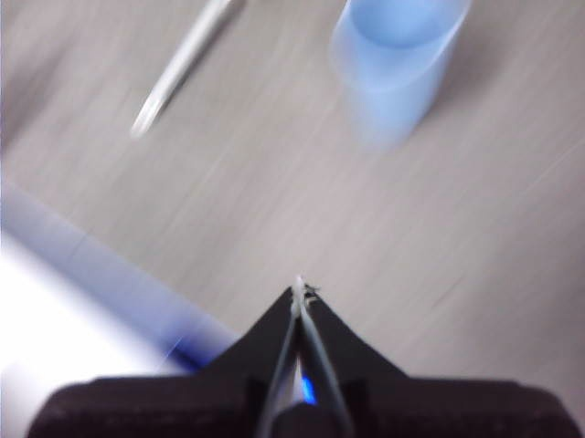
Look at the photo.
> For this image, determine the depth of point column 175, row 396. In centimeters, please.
5.5 cm
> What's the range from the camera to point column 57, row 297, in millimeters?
403 mm
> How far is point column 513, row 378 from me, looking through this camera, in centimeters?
30.2 cm
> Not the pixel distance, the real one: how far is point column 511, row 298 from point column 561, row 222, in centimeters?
7.5 cm
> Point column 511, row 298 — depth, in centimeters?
32.0 cm
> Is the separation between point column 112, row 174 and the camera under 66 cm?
yes
